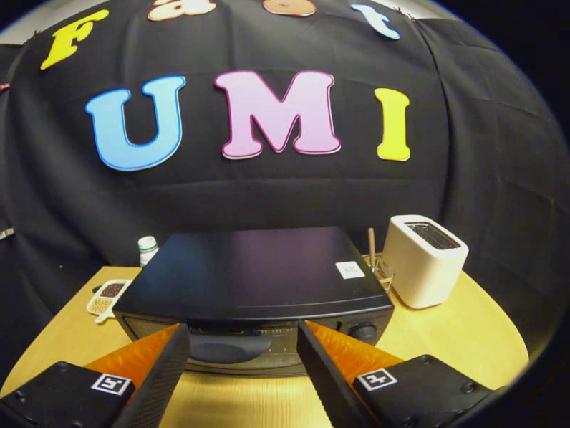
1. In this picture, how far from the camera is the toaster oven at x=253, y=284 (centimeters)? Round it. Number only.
24
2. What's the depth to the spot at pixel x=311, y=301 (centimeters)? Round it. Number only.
21
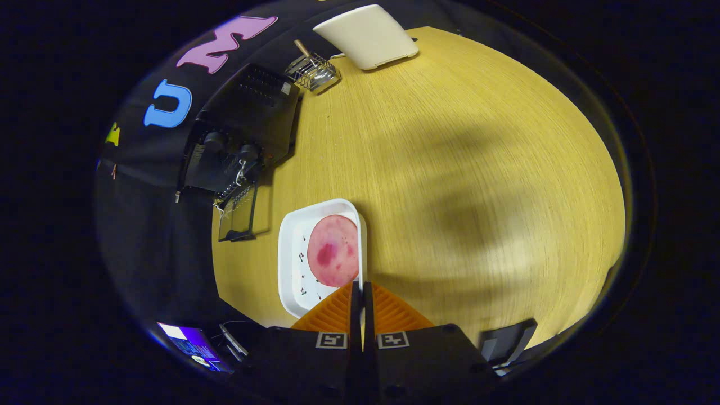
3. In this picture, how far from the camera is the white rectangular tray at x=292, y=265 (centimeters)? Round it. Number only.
23
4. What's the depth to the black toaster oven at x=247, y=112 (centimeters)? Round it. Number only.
21
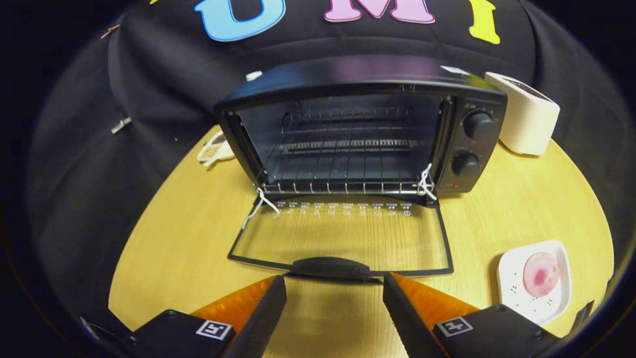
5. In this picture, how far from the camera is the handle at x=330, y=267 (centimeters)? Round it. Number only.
23
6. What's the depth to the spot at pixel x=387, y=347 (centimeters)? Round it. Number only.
15
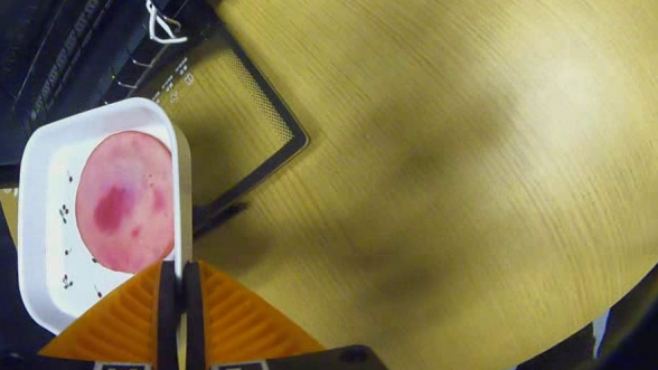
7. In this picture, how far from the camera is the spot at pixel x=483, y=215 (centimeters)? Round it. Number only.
22
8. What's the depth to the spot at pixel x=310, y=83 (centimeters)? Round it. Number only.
23
